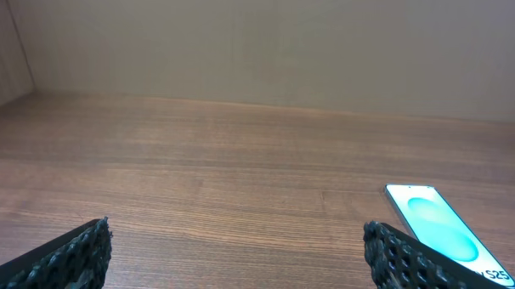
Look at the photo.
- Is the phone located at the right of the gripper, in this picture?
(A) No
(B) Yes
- (B)
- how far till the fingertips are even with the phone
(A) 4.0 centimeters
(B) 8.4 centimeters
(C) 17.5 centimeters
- (C)
